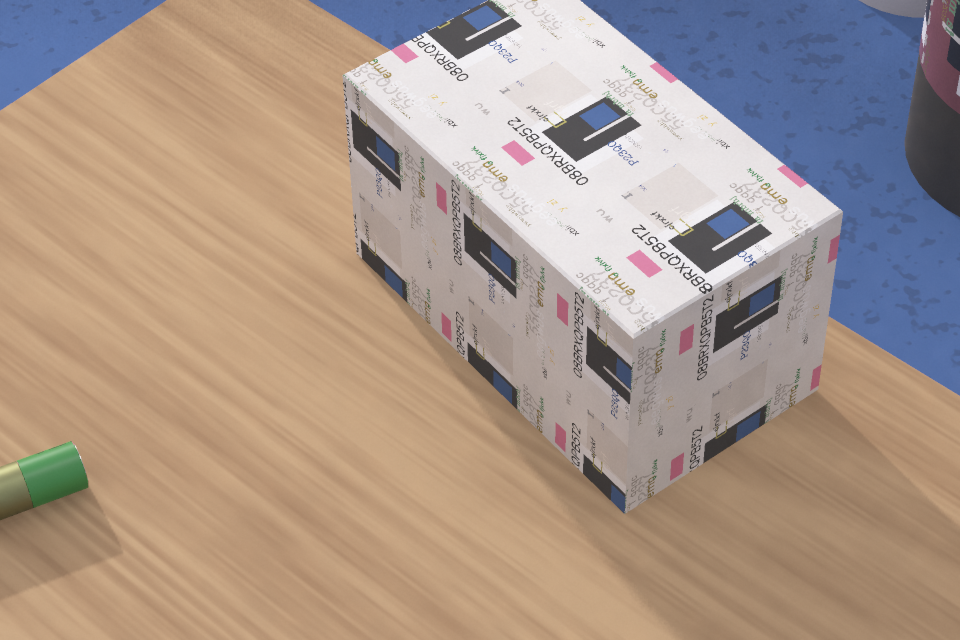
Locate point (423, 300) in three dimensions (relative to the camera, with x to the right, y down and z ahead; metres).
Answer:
(-0.017, -0.006, 0.711)

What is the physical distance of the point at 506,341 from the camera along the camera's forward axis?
0.68m

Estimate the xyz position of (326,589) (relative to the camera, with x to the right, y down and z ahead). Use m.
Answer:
(-0.042, 0.075, 0.651)

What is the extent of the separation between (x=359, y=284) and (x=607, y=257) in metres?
0.12

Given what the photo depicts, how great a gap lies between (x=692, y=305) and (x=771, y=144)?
16.2 centimetres

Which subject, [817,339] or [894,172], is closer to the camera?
[817,339]

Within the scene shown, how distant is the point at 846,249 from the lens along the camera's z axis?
2.414ft

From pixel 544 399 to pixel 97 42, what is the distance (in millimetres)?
232

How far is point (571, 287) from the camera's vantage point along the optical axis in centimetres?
62.6

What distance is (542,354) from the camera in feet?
2.17

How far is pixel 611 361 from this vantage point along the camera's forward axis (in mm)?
627

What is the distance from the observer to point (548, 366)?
0.66 m

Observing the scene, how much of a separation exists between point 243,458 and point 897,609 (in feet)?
0.63

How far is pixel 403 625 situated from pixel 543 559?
4.4 centimetres

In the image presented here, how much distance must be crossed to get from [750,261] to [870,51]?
19.5cm

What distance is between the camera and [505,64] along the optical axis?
682mm

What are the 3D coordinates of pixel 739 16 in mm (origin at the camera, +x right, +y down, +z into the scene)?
(89, -104, 811)

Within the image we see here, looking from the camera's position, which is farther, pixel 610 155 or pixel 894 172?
pixel 894 172

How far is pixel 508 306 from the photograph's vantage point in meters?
0.66

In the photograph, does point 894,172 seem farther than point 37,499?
Yes

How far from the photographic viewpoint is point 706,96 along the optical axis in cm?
78.4
